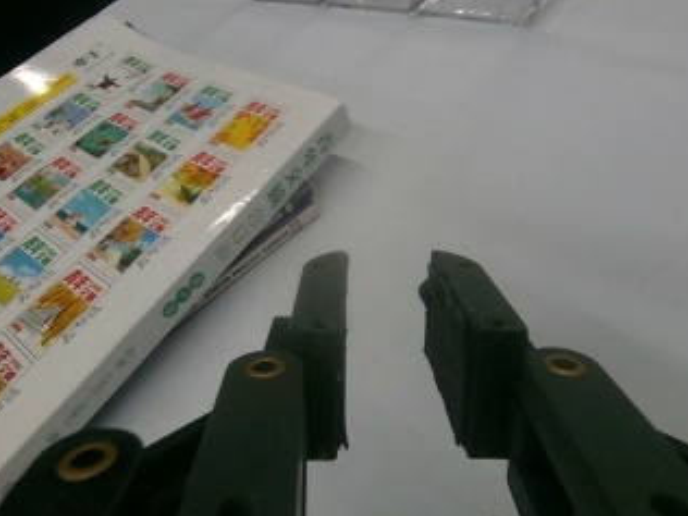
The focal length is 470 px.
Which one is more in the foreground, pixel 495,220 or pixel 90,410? Pixel 90,410 is closer.
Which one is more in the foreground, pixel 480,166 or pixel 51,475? Pixel 51,475 is closer.
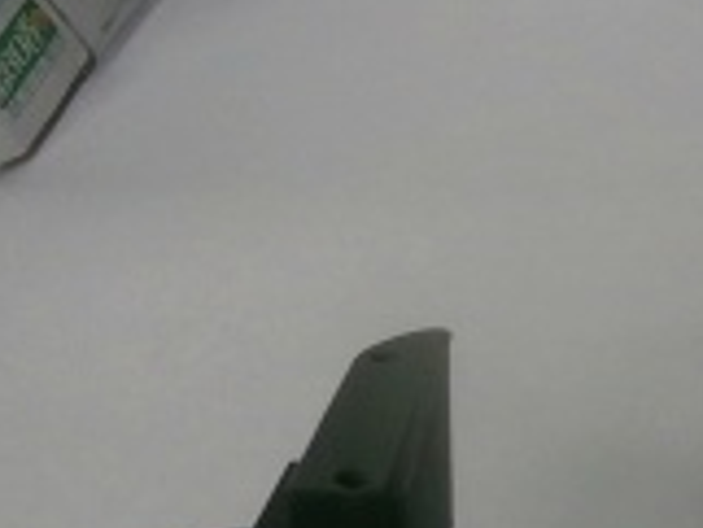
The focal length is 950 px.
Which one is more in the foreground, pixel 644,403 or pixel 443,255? Pixel 644,403 is closer.
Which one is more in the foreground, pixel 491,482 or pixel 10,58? Pixel 491,482 is closer.
